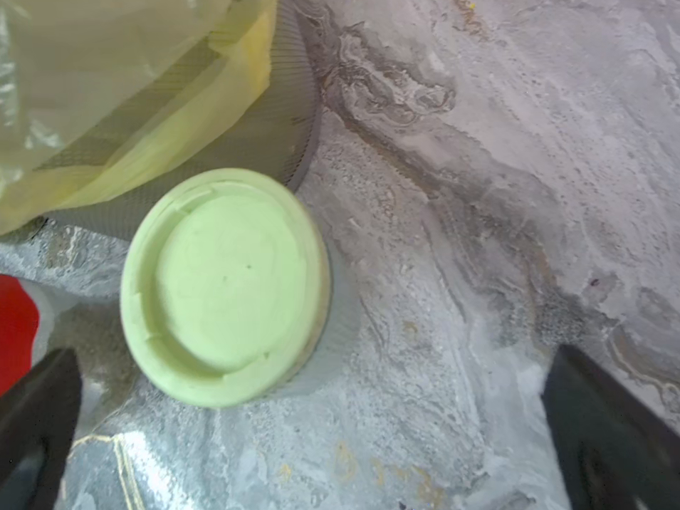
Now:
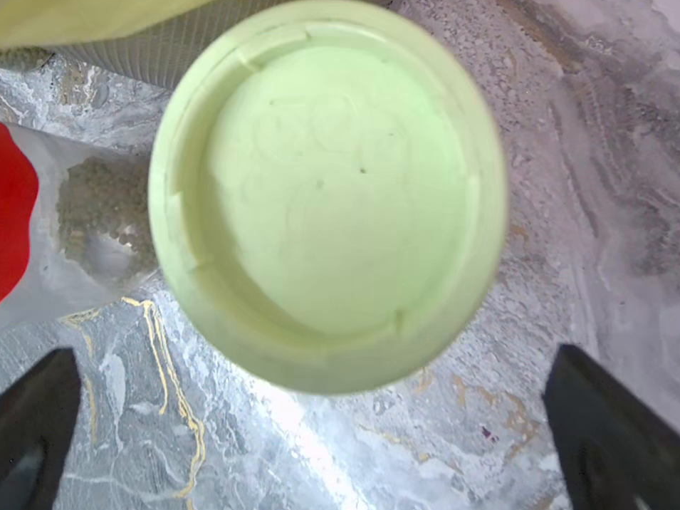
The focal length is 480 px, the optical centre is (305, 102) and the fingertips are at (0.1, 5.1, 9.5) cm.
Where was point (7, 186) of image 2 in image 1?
[18, 318]
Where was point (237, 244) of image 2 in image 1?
[174, 323]
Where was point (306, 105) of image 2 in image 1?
[215, 232]
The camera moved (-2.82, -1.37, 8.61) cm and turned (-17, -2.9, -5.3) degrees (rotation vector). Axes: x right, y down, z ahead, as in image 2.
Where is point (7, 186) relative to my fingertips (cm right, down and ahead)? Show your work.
In image 1: (18, 318)
Lens distortion: small
Corrected for the turn = (18, 318) rotated by (17, 2.9, 5.3) degrees = (59, 137)
Disparity in x = 59 - 7 = 52 px
Pixels from centre = 59 - 305 = -246 px
Depth = (focal length * move right - pixels from centre * move ahead) / disparity = (480 * (-2.82) - (-246) * 8.61) / 52 = (-1353.6 - (-2118.06)) / 52 = 764.46 / 52 = 14.7 cm
Right of the camera: about -9.1 cm
Down from the camera: about 2.4 cm
Offset = (right, down, depth) - fingertips = (-9.1, 2.4, 14.7) - (0.1, 5.1, 9.5) = (-9.2, -2.7, 5.2) cm
Between the fingers? no
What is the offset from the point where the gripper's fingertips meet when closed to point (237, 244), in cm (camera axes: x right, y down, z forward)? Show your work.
In image 1: (174, 323)
Lens distortion: small, but non-square pixels can throw off triangulation
Estimated depth: about 10.8 cm
Right of the camera: about -1.5 cm
Down from the camera: about 3.0 cm
Offset = (right, down, depth) - fingertips = (-1.5, 3.0, 10.8) - (0.1, 5.1, 9.5) = (-1.6, -2.1, 1.3) cm
Between the fingers? no
